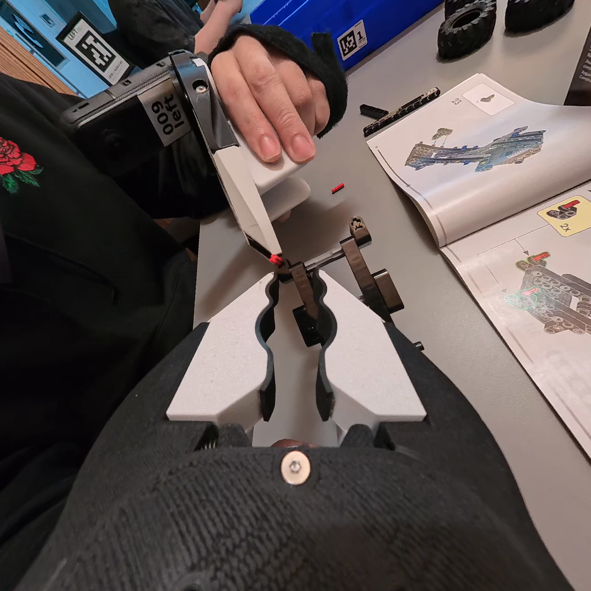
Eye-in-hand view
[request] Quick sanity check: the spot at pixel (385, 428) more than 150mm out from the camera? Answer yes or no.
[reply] No.
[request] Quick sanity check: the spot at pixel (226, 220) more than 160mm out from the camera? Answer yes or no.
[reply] Yes.
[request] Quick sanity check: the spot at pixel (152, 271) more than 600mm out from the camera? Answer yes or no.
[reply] No.
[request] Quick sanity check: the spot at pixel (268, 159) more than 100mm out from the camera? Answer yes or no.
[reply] Yes.
